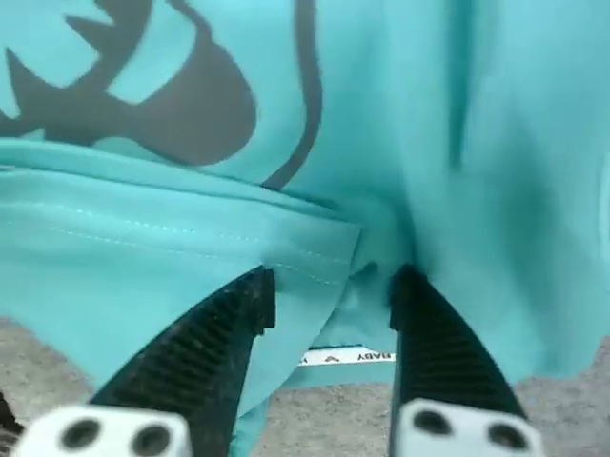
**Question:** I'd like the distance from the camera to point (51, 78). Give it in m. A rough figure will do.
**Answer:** About 0.10 m.

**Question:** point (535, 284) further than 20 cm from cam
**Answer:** No.

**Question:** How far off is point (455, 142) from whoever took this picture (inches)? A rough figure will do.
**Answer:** About 4 in.

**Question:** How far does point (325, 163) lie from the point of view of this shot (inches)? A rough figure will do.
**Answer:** About 4 in.

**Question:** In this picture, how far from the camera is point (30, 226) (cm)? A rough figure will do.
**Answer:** About 12 cm.

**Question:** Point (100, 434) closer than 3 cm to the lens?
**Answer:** No.

